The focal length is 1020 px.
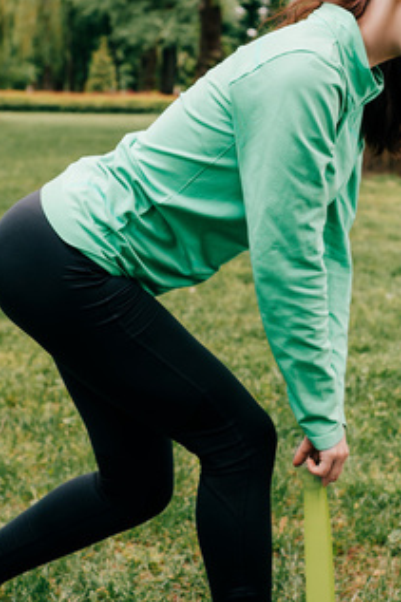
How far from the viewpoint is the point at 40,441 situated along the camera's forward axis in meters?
4.59

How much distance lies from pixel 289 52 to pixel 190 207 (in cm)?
40

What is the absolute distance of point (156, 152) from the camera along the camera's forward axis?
2.19 meters

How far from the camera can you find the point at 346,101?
6.97 feet

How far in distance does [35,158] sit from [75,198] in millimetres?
16490

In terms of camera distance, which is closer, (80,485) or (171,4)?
(80,485)

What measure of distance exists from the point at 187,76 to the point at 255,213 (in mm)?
54469

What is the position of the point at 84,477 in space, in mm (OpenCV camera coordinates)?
(-294, 446, 2716)

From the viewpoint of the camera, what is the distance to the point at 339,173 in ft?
7.23

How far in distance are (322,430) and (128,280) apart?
0.53 m

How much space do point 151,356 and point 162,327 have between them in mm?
66

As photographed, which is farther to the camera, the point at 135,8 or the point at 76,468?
the point at 135,8

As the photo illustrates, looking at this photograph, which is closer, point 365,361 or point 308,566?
point 308,566

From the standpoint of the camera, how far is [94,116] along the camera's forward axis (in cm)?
4230

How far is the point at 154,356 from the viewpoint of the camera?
2.23m

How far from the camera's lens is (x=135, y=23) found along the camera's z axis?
129 ft

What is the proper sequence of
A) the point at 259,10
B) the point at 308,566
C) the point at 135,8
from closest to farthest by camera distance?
the point at 308,566 < the point at 259,10 < the point at 135,8

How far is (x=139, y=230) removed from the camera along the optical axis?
2215mm

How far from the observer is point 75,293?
2.21 meters

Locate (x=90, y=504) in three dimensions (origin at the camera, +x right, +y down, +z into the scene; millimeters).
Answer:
(-272, 500, 2651)

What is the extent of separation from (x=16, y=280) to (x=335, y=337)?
0.74 metres

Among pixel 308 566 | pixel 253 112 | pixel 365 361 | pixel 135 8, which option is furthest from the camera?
pixel 135 8

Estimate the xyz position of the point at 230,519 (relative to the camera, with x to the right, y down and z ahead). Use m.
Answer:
(0.07, 0.48, 2.36)
